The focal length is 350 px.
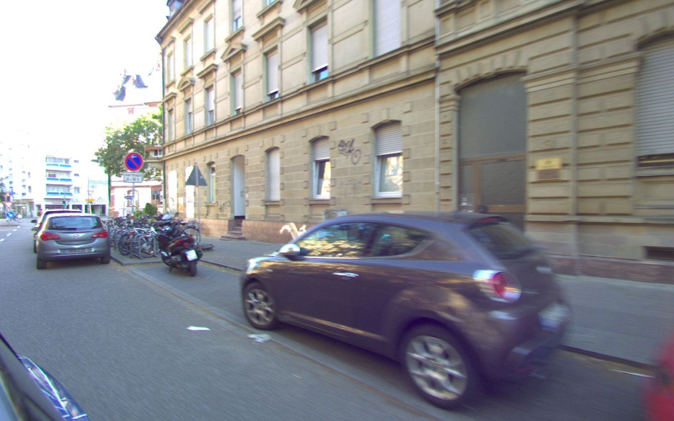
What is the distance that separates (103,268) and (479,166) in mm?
10063

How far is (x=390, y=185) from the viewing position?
1019cm

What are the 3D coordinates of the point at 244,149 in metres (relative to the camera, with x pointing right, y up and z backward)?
(-4.01, 2.58, -15.34)

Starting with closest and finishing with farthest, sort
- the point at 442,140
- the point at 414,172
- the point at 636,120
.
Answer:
the point at 636,120 → the point at 442,140 → the point at 414,172

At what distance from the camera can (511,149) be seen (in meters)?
7.44

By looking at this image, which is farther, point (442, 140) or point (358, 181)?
point (358, 181)

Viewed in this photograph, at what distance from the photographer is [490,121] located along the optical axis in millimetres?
7764

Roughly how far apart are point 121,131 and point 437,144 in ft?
129

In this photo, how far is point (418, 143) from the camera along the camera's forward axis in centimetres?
904

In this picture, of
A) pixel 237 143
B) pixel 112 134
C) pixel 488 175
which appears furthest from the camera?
pixel 112 134

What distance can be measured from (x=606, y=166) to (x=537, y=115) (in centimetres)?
147

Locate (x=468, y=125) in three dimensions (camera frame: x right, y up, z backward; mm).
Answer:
(3125, 1972, -8448)

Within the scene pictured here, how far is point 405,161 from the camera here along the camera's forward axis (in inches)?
366

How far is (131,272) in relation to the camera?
8.98 meters

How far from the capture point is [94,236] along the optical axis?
9.80m

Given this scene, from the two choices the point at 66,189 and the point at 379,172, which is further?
the point at 66,189

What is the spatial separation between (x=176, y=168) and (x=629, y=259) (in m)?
21.5

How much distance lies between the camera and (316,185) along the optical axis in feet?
40.6

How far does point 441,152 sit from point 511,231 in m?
5.75

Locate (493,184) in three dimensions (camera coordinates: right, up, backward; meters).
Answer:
(3.40, 0.56, -7.74)

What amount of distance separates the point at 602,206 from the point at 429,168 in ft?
11.8

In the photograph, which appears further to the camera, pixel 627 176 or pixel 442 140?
pixel 442 140

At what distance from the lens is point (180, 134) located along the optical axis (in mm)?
20894
